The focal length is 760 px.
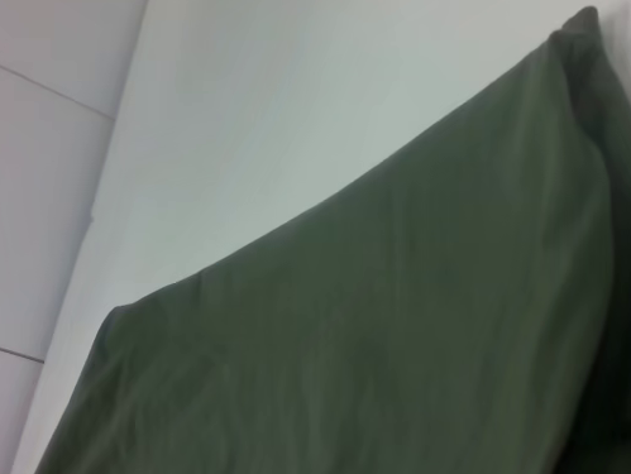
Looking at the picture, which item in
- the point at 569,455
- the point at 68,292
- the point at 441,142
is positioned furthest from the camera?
the point at 68,292

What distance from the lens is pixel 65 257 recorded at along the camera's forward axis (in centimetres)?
108.2

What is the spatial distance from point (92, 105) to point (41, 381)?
43.4 centimetres

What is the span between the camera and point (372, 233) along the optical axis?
369 mm

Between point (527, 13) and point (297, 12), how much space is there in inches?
11.80

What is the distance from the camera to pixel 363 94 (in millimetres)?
461

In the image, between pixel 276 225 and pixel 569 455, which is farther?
pixel 276 225

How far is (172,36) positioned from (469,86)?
724 millimetres

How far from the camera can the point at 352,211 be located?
0.39 metres

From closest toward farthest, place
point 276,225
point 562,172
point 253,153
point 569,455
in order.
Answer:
point 569,455
point 562,172
point 276,225
point 253,153

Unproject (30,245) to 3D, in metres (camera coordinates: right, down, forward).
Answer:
(-0.393, 0.012, 1.060)

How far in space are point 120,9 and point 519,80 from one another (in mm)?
1057

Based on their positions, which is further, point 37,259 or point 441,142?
point 37,259

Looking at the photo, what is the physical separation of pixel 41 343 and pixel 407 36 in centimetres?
76.5

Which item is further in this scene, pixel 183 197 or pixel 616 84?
pixel 183 197

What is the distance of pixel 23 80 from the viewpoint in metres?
1.13

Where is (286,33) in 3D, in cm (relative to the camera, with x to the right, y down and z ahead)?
(-2.3, -16.3, 62.4)

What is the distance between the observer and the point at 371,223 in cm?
37.3

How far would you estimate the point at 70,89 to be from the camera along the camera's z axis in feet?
3.82

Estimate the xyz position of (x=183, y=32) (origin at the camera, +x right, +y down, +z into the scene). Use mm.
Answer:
(-164, -255, 969)

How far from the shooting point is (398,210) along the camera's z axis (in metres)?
0.36

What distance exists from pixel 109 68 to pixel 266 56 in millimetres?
641

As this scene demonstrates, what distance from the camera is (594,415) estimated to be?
233 millimetres
